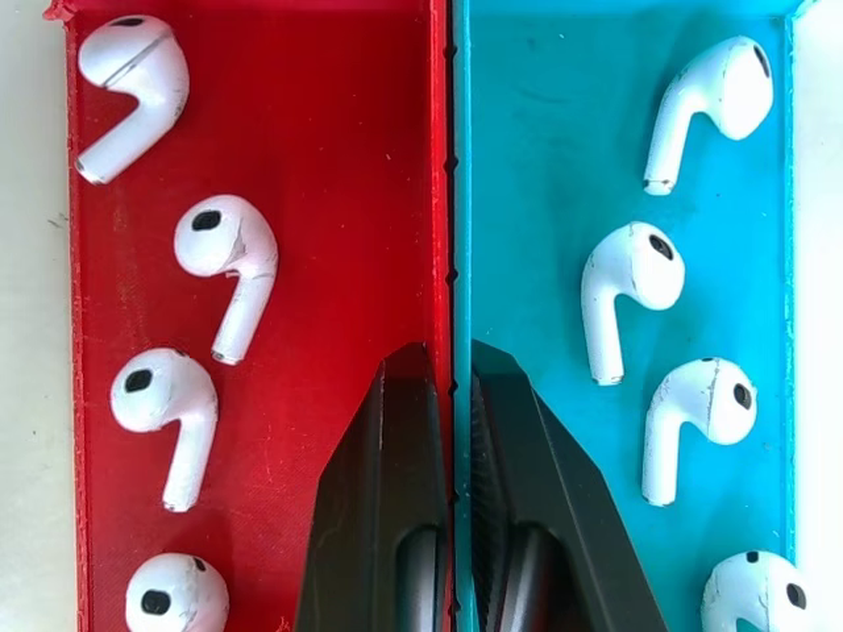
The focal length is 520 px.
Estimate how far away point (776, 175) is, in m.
0.137
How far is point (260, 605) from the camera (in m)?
0.127
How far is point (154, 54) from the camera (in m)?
0.119
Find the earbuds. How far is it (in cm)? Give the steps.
Position in the image: (227, 267)
Endpoints: (207, 199), (256, 330)
Span in pixels = sqrt((256 - 207)**2 + (330 - 199)**2) = 140 px
Real span ~ 3.2 cm
Depth = focal length * real span / span in pixels = 520 * 3.2 / 140 = 11.9 cm
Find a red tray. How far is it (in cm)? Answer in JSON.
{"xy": [329, 263], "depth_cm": 12.6}
